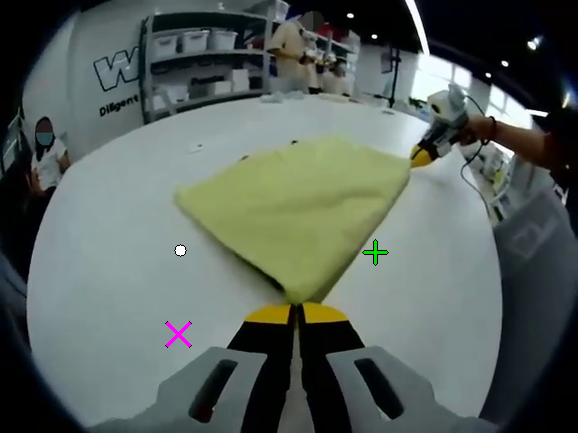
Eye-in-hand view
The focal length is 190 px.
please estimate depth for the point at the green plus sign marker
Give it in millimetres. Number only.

171

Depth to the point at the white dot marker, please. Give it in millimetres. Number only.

157

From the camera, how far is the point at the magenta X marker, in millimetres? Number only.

100

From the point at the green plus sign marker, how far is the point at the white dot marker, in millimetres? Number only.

185

